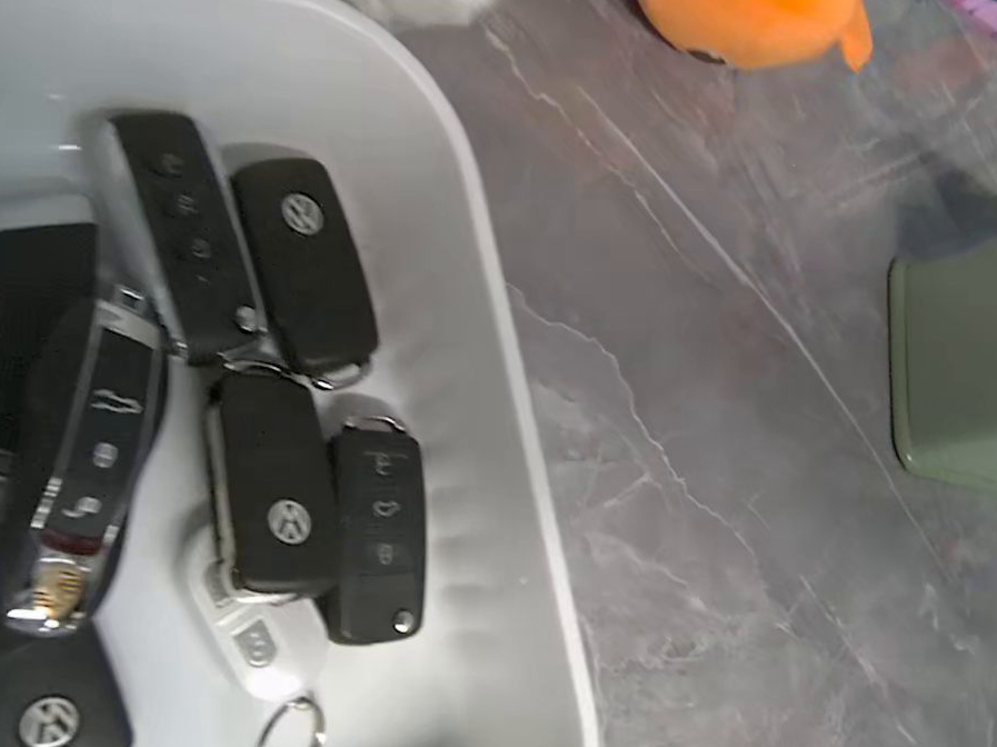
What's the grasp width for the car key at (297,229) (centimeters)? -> Approximately 3.3 centimetres.
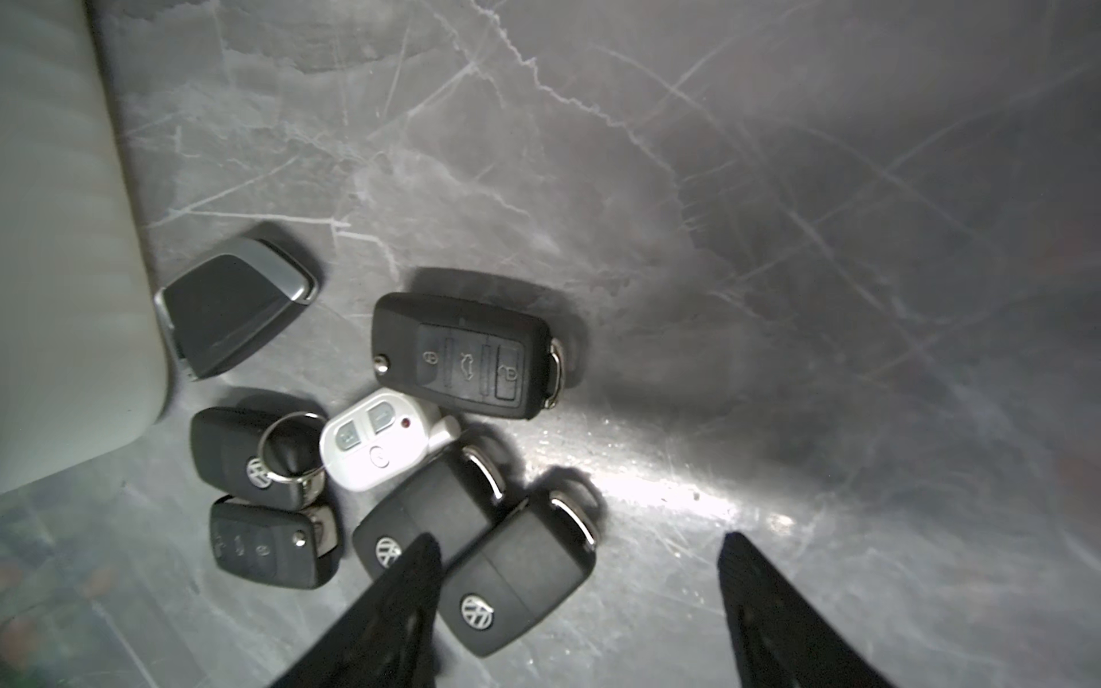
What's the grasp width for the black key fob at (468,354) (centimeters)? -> Approximately 3.5 centimetres.
